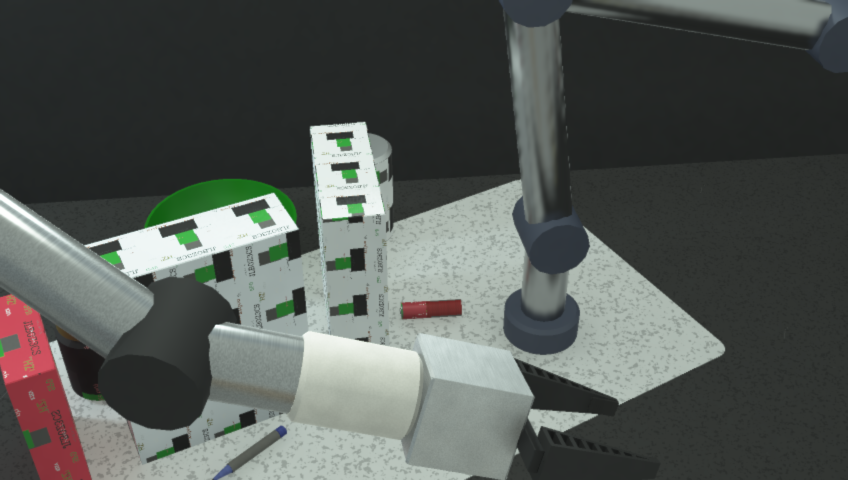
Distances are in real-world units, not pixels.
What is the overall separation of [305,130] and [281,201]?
1.181ft

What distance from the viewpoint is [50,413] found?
0.791 m

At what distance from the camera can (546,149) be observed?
0.869 meters

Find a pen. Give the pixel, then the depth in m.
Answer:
[252, 452], 0.899 m

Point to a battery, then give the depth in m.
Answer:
[431, 309], 1.044 m

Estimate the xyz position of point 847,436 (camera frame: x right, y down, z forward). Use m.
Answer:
(0.400, 0.186, 0.926)

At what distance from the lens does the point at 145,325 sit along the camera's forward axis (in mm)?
515

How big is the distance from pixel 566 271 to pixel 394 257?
0.838 feet

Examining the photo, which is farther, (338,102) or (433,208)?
(338,102)

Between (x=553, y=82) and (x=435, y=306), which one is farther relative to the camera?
(x=435, y=306)

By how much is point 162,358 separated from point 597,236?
75.5 cm

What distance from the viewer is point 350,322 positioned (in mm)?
920

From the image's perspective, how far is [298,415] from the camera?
21.22 inches

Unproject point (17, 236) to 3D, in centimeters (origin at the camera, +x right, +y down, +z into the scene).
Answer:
(-21.8, -0.2, 52.7)

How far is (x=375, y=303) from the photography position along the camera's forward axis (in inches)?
35.83

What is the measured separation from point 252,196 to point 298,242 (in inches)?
13.44

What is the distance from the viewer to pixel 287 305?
2.857 feet

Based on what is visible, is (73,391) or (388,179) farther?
(388,179)

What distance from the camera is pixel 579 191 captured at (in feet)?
4.081
